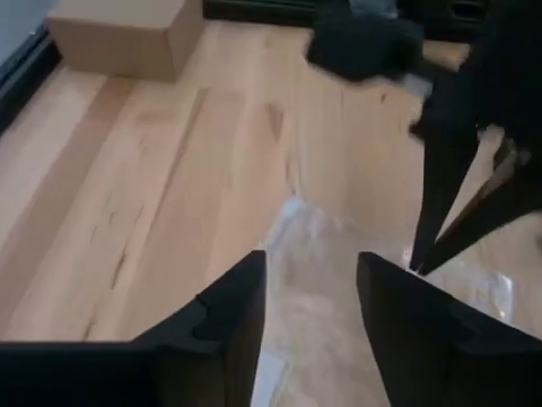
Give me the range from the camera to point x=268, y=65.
14.3 inches
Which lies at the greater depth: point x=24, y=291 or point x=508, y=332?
Point x=24, y=291
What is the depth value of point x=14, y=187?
10.3 inches
